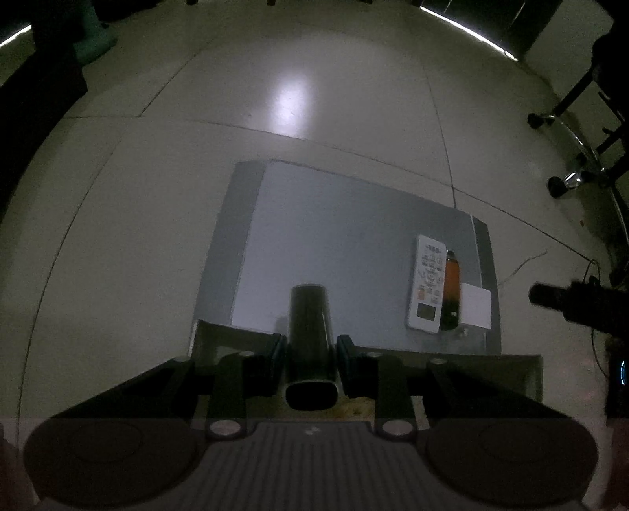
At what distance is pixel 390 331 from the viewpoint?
361mm

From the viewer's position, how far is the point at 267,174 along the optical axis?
426 mm

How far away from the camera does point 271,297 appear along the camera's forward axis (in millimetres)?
352

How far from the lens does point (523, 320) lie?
0.423m

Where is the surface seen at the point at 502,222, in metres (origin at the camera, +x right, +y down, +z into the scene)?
(0.392, -0.096, 0.499)

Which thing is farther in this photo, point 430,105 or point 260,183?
point 430,105

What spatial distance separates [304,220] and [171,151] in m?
0.263

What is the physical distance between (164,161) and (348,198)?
1.007 ft

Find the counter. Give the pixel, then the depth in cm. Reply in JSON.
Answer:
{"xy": [334, 220], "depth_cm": 41.2}

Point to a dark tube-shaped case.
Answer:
(309,334)

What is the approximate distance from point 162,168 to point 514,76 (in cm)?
163.9

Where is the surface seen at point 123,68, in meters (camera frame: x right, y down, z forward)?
(-0.495, -0.528, 0.509)

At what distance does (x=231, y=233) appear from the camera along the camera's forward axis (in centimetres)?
38.0

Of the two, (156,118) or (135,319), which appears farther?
(156,118)

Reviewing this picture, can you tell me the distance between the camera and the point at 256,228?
38.6 cm

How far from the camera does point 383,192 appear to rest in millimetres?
453

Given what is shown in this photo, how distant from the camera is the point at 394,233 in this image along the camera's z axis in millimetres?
420

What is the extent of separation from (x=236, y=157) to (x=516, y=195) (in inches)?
24.26

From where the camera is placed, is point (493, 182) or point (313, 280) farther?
point (493, 182)
